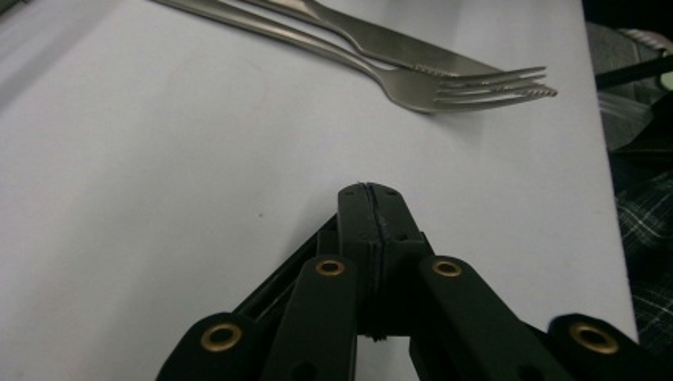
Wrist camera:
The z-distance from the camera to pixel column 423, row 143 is 14.0 centimetres.
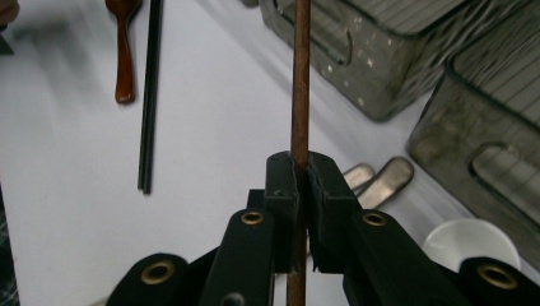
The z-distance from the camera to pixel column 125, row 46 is 26.8 centimetres.
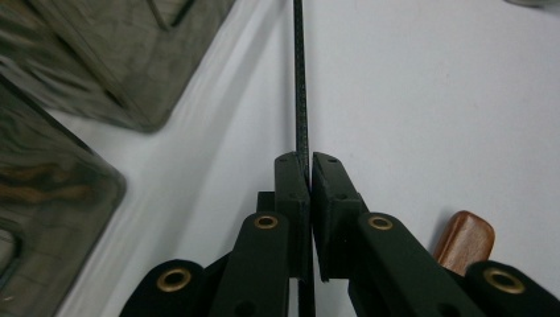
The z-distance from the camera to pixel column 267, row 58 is 16.1 centimetres.
